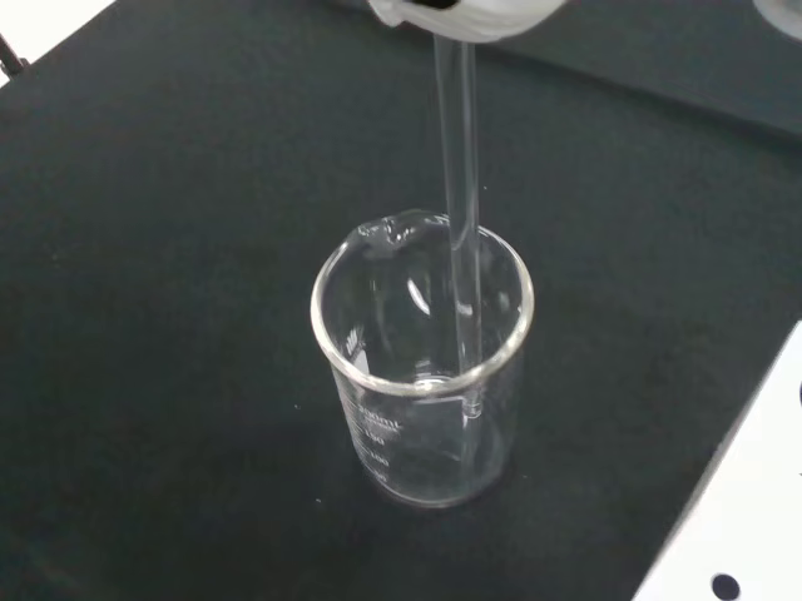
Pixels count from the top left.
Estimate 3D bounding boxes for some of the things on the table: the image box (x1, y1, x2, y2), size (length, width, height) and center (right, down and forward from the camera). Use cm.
clear glass beaker: [311, 210, 534, 507]; [6.7, 6.5, 9.6]; [0.9, 2.7, 27.0] cm

